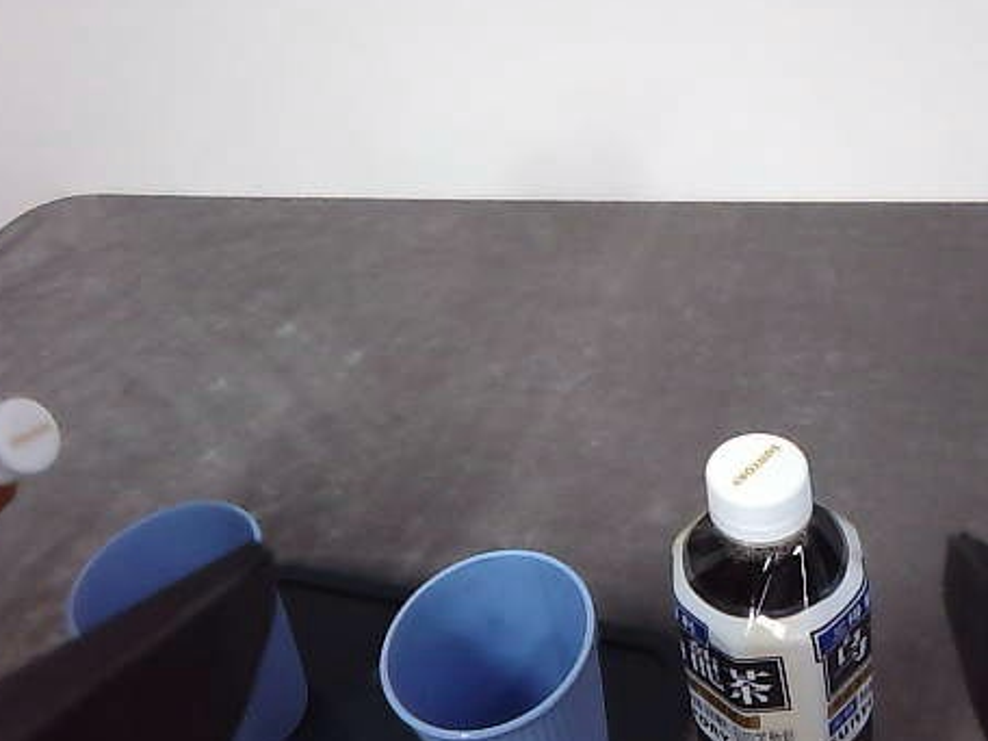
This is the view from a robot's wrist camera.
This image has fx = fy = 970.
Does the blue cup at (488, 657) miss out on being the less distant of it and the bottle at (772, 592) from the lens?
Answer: yes
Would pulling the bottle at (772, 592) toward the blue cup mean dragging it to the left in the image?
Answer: yes
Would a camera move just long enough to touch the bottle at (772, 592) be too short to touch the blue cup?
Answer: yes
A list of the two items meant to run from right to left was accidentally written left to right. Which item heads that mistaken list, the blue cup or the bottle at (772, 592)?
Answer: the blue cup
